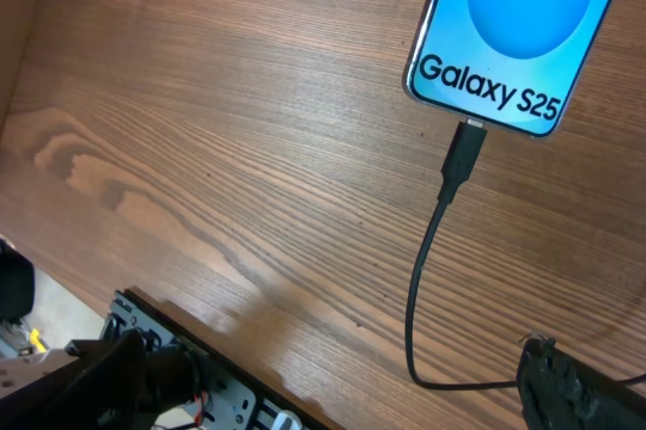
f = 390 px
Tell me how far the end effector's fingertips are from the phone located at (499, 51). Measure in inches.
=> Approximately 4.9 in
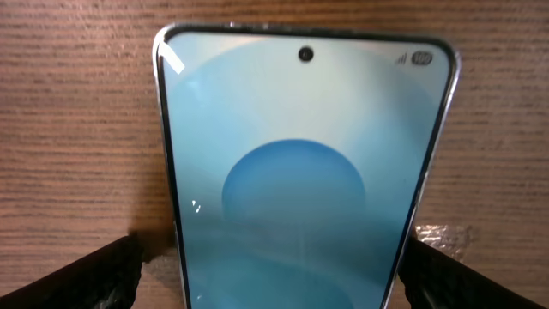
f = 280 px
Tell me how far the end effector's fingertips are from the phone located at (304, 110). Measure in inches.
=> Approximately 2.0 in
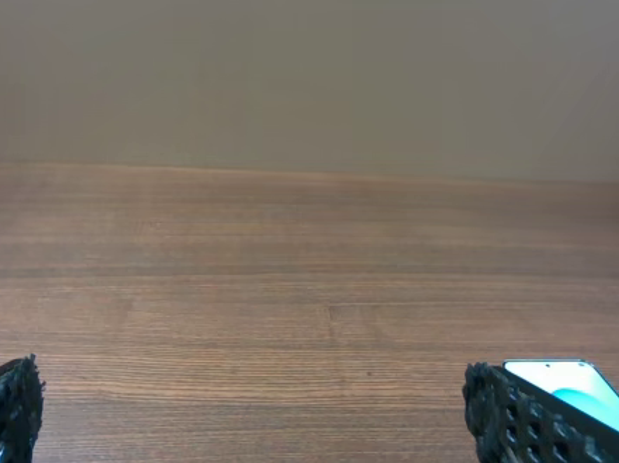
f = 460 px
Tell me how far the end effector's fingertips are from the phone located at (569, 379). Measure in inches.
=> Approximately 12.6 in
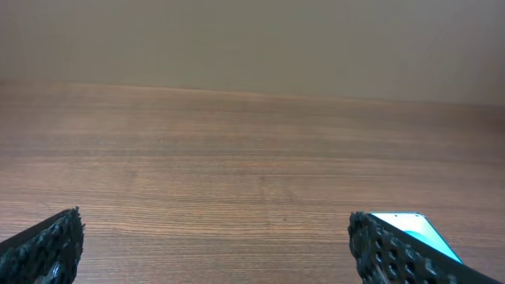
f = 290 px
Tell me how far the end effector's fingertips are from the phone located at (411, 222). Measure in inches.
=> Approximately 12.7 in
